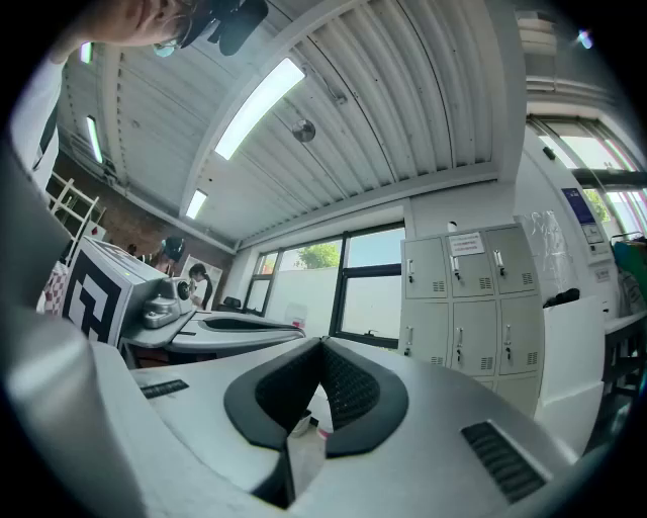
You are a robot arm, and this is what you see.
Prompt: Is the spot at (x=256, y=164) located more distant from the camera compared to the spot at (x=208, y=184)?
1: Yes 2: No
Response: 2

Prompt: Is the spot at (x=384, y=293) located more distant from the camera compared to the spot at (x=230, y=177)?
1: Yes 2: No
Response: 2

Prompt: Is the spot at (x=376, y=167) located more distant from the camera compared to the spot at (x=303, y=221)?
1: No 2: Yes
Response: 1

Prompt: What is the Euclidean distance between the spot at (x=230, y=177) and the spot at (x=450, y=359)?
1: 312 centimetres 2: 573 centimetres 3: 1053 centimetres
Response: 1

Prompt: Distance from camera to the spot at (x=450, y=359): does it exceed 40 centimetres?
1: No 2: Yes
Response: 2

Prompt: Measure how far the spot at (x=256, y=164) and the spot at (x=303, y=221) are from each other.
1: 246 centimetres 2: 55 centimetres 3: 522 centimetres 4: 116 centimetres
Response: 4

